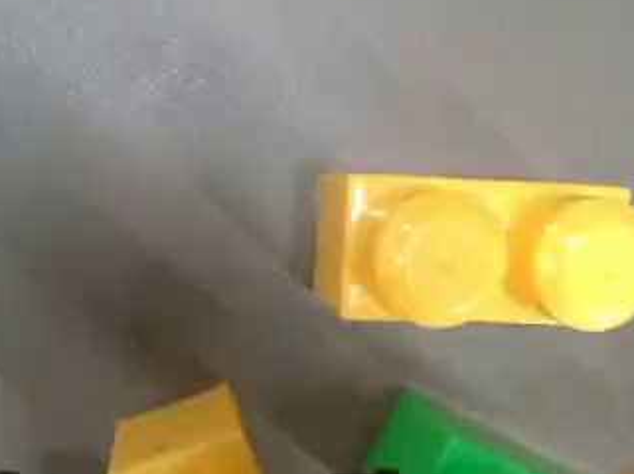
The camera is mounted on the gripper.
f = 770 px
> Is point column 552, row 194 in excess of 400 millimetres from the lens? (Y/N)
N
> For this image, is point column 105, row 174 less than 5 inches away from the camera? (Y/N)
N
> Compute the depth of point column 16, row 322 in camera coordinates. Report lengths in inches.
about 7.3 inches
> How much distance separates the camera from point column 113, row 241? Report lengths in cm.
about 18.7 centimetres
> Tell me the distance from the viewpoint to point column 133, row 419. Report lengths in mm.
about 189 millimetres
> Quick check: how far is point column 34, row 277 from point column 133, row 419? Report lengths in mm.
about 44 millimetres
